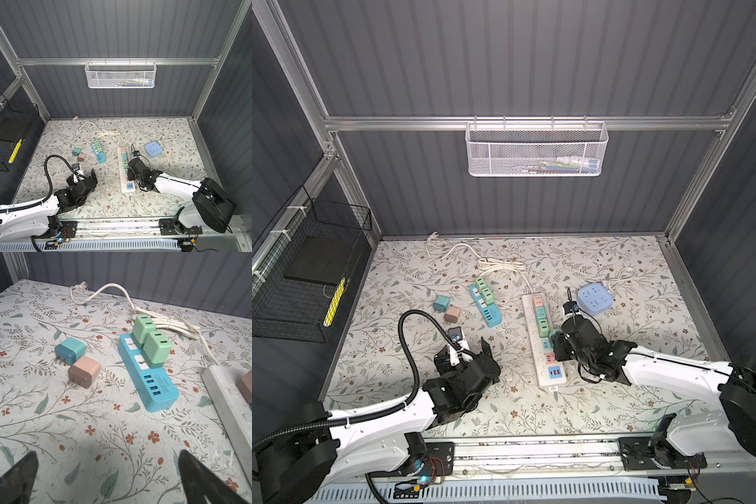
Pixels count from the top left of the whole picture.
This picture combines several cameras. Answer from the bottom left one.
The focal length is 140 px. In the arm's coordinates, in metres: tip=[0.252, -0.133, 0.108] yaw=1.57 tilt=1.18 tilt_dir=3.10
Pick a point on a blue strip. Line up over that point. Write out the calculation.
Blue strip: at (148, 376)
Where the gripper would land: (98, 481)
Gap right in the image: about 0.077 m
Gap up in the image: about 0.134 m
Image right, in the arm's axes = (cos(yaw), sin(yaw)) = (cos(1.57), sin(1.57)) = (0.001, 1.000)
Image up, in the arm's axes = (-sin(yaw), cos(yaw)) = (-1.000, 0.001)
Move = gap right * image right + gap up * image up = 0.077 * (0.001, 1.000) + 0.134 * (-1.000, 0.001) = (-0.134, 0.077) m
New position = tip + move = (0.252, -0.133) + (-0.134, 0.077) = (0.118, -0.056) m
Length of the move = sqrt((-0.134)^2 + 0.077^2) = 0.155 m
Lined up already (within 0.02 m)? 0.155 >= 0.02, so no
